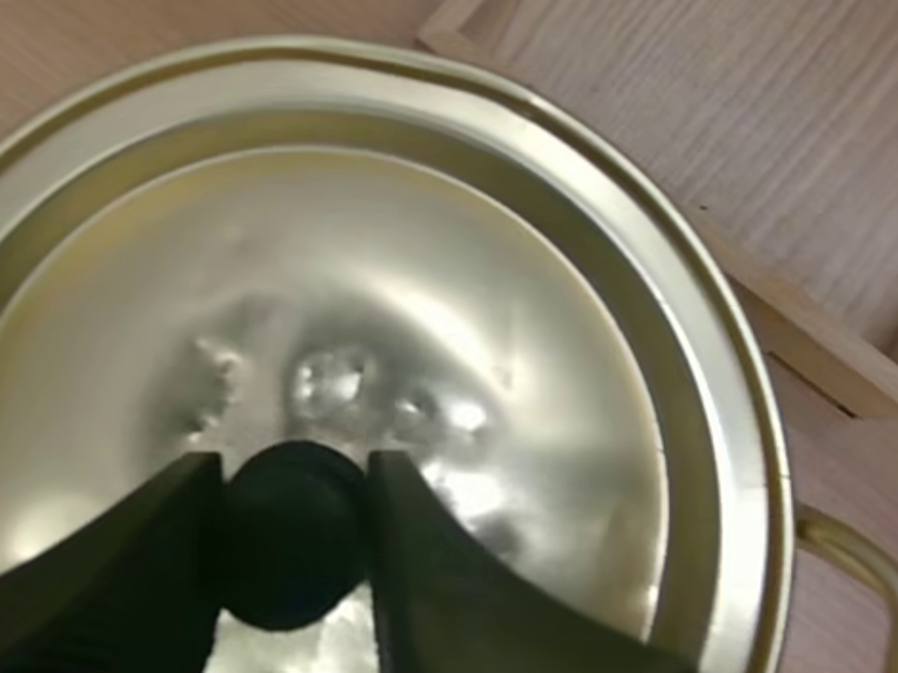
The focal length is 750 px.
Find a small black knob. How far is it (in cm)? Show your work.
Position in the image: (294, 550)
Opposite edges: (285, 632), (297, 442)
Size in pixels = sqrt((297 - 285)^2 + (632 - 442)^2) = 190 px
True size: about 2.9 cm
Depth = focal length * true size / size in pixels = 750 * 2.9 / 190 = 11.4 cm
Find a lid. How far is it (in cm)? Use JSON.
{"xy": [405, 286], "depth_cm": 14.2}
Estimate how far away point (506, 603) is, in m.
0.072
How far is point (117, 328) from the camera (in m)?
0.142
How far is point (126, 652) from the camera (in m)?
0.083
